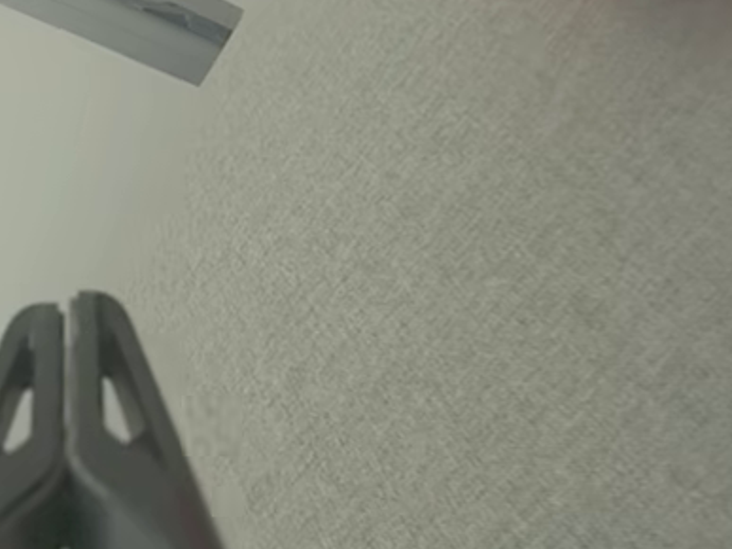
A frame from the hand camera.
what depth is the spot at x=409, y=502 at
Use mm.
218mm
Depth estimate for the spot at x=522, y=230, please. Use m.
0.223m
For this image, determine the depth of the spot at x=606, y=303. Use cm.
20.0cm
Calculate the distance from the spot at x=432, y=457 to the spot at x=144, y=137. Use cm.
56.9cm
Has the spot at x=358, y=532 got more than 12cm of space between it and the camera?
Yes
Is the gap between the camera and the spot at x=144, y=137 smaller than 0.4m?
No
